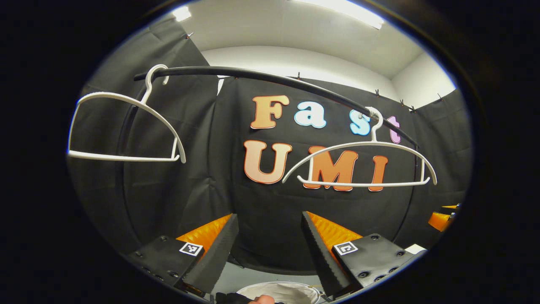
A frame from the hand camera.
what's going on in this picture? a fisheye view from a gripper facing two white hangers on a dark rod, with colourful letters on a black curtain behind them.
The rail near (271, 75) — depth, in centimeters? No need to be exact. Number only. 18
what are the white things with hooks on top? they're clothes hangers.
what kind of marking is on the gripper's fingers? black and white square tags
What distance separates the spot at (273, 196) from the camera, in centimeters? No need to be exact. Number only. 81
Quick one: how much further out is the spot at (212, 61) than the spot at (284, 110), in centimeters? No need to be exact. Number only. 30
